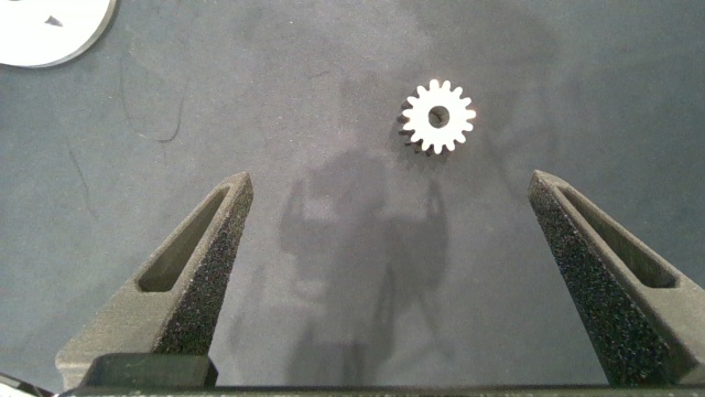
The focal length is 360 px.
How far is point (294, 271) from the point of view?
0.944 feet

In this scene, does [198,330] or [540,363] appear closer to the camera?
[198,330]

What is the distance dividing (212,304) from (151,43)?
25.5 cm

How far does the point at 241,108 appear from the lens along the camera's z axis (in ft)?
0.896

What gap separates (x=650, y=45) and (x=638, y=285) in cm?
29.2

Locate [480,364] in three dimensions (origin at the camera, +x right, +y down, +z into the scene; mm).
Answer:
(104, 139, 300)

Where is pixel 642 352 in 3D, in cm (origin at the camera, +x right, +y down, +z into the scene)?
(5.9, 3.2, 7.3)

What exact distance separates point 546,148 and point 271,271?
0.787ft

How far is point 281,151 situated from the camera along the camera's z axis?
0.910ft

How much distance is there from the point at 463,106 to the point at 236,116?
0.552 feet

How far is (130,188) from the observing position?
278 mm

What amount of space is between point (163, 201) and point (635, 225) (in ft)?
1.246

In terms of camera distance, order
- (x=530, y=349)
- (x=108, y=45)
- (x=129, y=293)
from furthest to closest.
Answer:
(x=530, y=349) > (x=108, y=45) > (x=129, y=293)

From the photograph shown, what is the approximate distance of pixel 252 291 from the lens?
0.289 metres

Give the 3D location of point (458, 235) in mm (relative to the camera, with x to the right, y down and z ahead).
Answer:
(81, 29, 288)

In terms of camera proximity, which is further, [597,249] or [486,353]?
[486,353]

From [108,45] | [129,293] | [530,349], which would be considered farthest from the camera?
[530,349]

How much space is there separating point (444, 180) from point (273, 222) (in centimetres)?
13.9

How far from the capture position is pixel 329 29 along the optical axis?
268 mm

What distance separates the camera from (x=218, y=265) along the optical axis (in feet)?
0.318

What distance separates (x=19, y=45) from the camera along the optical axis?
255mm

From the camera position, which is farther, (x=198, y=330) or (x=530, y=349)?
(x=530, y=349)

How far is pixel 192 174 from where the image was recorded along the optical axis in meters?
0.278
